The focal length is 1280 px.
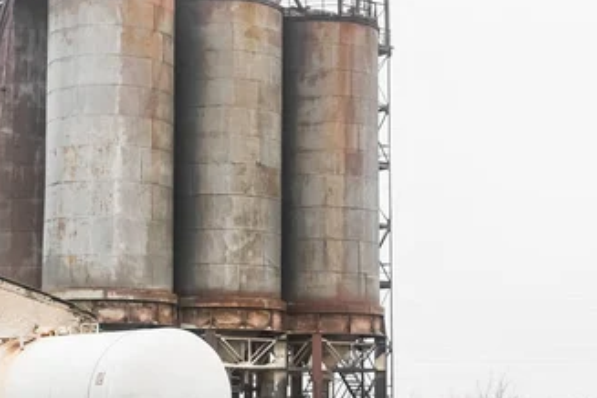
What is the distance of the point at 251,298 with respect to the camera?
45472 mm

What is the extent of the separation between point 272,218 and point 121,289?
7014mm

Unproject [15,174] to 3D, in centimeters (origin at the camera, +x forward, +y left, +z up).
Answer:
(4836, 1082, 95)

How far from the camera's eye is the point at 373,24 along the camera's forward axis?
5205 cm

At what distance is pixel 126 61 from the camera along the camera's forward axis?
143 ft

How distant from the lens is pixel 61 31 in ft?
147

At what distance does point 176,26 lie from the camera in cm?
4755

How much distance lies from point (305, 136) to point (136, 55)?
28.0 feet

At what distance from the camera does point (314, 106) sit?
49733 mm

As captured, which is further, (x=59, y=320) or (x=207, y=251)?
(x=207, y=251)

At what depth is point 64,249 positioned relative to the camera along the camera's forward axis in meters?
42.6

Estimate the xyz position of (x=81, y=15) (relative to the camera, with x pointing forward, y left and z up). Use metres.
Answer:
(44.32, 7.59, 6.41)

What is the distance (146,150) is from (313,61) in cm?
962

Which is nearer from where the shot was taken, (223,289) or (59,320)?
(59,320)

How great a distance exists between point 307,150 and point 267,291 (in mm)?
6268

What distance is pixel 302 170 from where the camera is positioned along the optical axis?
162 ft

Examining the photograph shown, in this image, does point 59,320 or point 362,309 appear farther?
point 362,309

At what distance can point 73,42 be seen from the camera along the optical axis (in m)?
44.2

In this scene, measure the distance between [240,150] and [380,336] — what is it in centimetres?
983

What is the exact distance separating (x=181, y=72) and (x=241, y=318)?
30.9 feet

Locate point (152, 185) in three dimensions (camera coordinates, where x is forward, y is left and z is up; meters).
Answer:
(43.40, 4.99, 0.47)
